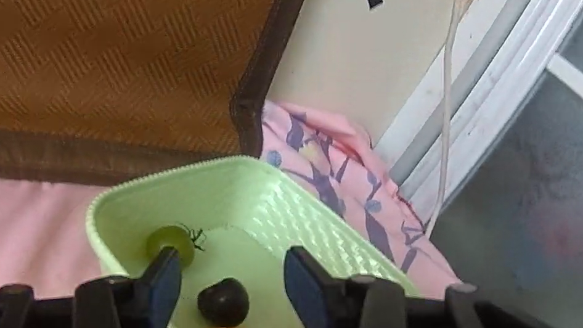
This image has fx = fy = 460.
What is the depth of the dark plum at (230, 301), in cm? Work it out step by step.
Physical span ≈ 2.9 cm
Edges: (202, 316), (247, 294)
Apparent span = √((247 − 202)² + (316 − 294)²) = 50 px
Distance from the camera = focal length × physical span / apparent span = 460 × 2.9 / 50 = 26.7 cm
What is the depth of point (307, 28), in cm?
44.8
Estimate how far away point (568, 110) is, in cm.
42.7
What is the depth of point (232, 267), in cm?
30.5
